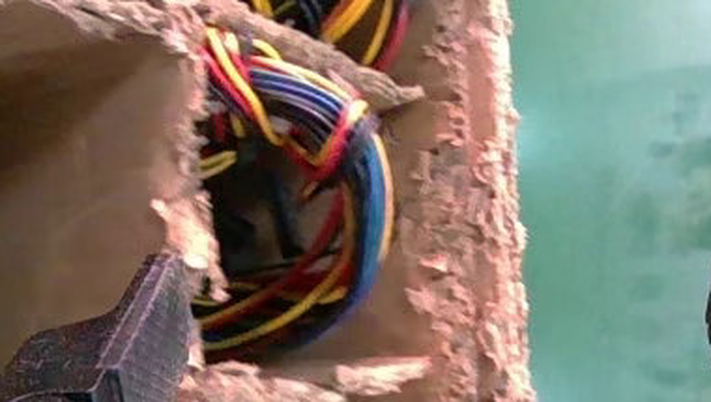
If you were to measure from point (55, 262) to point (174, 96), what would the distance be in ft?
0.174

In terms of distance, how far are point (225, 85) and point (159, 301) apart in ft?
0.202

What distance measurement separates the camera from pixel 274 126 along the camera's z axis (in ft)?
0.619

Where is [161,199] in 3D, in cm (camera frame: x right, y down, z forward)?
(-4.1, 0.0, 17.7)

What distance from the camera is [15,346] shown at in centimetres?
20.5

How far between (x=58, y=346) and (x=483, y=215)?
147 mm

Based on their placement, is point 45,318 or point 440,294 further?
point 440,294

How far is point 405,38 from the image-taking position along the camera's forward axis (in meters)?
0.251

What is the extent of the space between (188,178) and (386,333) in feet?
0.314

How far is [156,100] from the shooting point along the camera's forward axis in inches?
7.05

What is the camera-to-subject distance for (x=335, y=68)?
0.722 feet

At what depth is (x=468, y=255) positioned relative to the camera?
0.241 metres

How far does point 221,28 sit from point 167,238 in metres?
0.050

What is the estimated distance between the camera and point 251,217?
239 mm

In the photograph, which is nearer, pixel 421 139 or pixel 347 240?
pixel 347 240

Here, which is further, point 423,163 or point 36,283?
point 423,163

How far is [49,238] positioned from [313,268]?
0.219 ft

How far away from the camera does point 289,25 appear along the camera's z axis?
21.1 centimetres

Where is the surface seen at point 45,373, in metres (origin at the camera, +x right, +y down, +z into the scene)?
(-0.042, 0.023, 0.111)

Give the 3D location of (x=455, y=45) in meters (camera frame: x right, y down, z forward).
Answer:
(0.030, -0.047, 0.248)

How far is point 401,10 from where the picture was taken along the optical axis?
0.746 feet
